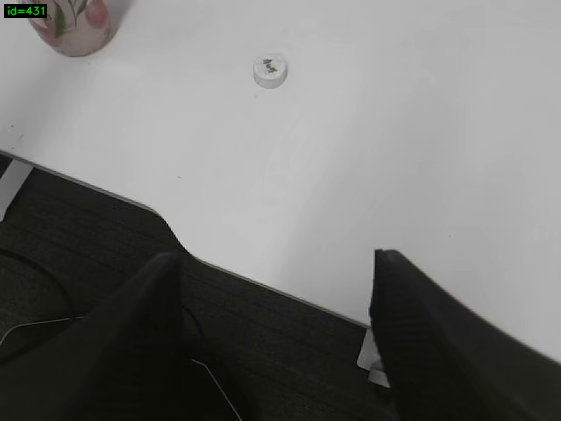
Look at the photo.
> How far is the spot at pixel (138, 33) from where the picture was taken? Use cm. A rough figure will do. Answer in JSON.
{"result_cm": 40}
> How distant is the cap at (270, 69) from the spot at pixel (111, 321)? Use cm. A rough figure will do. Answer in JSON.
{"result_cm": 32}
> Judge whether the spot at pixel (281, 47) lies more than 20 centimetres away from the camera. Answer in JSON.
{"result": true}
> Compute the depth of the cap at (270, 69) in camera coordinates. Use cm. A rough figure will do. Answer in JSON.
{"result_cm": 37}
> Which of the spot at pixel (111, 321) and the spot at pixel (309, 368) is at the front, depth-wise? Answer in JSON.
{"result": "spot at pixel (111, 321)"}
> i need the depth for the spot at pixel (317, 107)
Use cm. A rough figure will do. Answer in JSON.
{"result_cm": 37}
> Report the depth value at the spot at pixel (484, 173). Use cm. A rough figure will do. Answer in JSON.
{"result_cm": 34}
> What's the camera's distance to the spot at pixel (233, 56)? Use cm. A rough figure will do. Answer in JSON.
{"result_cm": 39}
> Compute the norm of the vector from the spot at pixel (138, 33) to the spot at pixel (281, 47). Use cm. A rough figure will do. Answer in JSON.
{"result_cm": 13}
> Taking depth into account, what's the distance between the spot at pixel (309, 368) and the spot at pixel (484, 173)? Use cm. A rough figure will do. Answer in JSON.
{"result_cm": 80}
